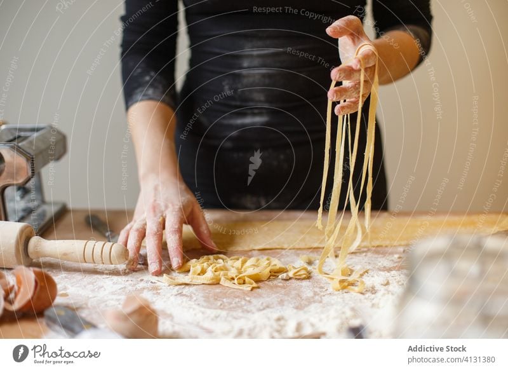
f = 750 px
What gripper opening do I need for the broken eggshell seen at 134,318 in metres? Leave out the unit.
0.044

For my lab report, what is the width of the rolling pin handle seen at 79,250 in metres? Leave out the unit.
0.024

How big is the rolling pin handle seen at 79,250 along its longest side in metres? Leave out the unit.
0.113

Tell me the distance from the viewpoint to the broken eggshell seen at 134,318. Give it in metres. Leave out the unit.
0.770

